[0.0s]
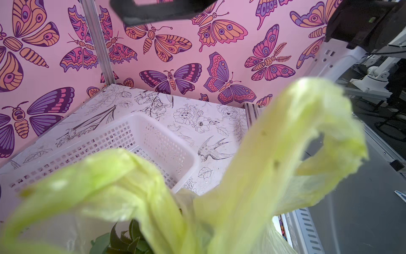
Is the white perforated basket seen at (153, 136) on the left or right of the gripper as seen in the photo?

left

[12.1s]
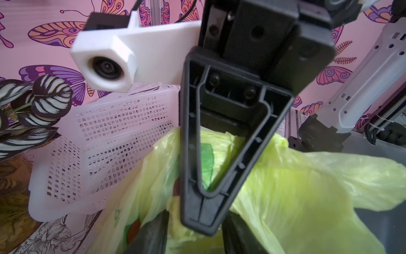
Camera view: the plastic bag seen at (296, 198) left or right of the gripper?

right

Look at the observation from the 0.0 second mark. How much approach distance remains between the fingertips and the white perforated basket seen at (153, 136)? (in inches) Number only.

12.2

